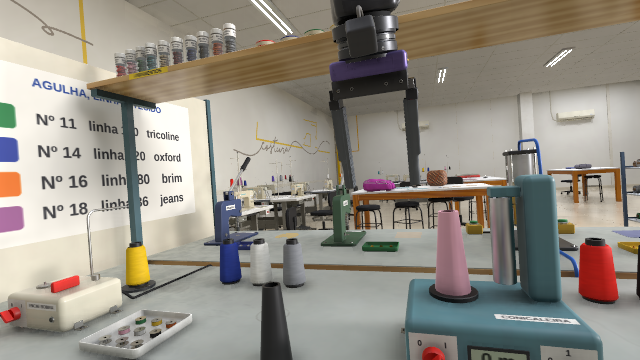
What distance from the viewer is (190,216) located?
1.658 meters

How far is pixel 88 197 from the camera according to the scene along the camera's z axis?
1160 mm

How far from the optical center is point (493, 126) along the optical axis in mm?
12659

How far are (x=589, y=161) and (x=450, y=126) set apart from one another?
504.8 cm

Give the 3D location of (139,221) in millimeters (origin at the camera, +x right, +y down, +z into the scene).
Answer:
(-712, 164, 1239)

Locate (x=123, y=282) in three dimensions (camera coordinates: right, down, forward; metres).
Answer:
(-0.611, 0.319, 0.978)

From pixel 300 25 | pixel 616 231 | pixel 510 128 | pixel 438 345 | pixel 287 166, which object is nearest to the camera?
pixel 438 345

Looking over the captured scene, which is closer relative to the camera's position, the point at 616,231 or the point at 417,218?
the point at 616,231

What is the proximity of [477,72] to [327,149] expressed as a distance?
21.143 feet

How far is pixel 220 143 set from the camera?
6356 millimetres

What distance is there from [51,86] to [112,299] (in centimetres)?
79.8

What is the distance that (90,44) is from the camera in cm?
392.9

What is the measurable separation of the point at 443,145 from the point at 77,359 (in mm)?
14022

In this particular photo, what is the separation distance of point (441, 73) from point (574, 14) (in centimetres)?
875.3

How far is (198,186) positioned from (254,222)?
117.90 inches

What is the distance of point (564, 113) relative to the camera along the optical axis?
11739mm

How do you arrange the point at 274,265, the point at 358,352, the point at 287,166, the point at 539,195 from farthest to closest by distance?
1. the point at 287,166
2. the point at 274,265
3. the point at 358,352
4. the point at 539,195

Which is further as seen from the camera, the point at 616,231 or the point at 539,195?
the point at 616,231

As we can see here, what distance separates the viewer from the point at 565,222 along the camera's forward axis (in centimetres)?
123.3

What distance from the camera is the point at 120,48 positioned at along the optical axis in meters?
4.327

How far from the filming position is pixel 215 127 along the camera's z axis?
6.232 metres

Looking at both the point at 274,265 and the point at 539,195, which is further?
the point at 274,265

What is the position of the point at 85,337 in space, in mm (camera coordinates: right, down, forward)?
(-438, 294, 587)
